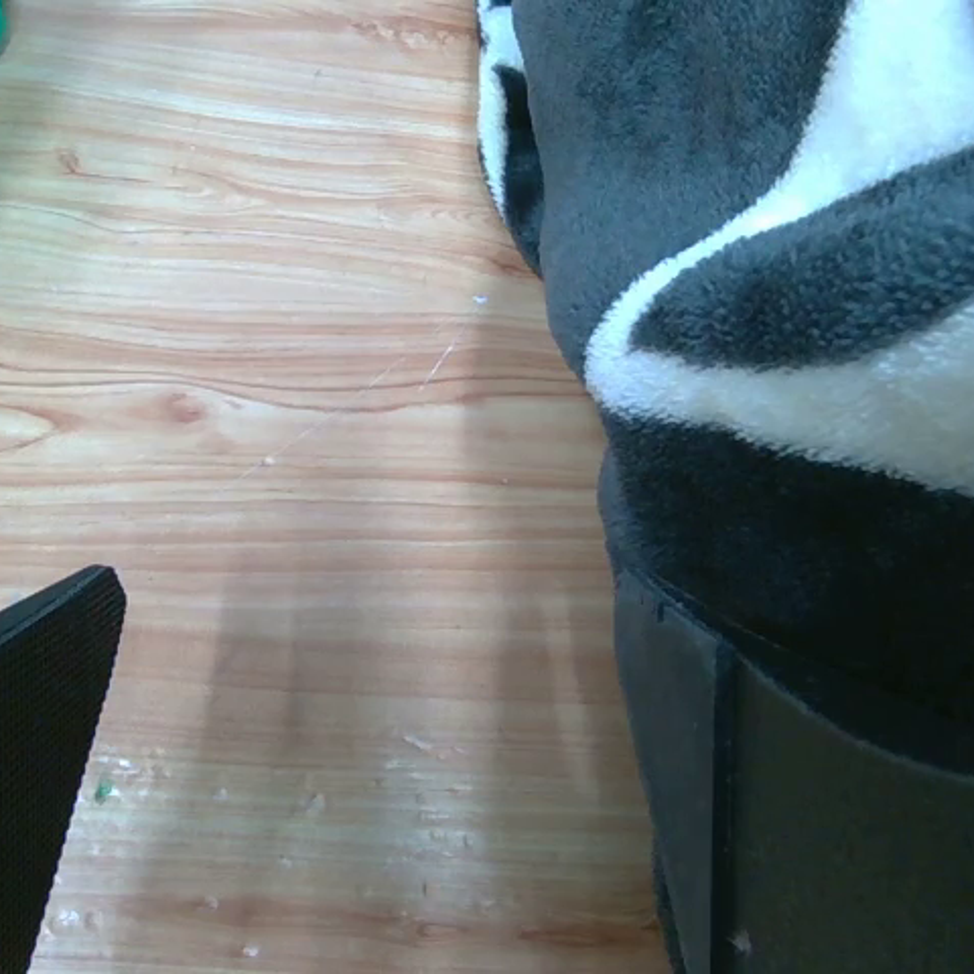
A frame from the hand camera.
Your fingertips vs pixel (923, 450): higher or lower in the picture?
lower

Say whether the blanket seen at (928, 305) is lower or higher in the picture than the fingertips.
higher

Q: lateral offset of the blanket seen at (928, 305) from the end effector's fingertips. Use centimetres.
right: 6

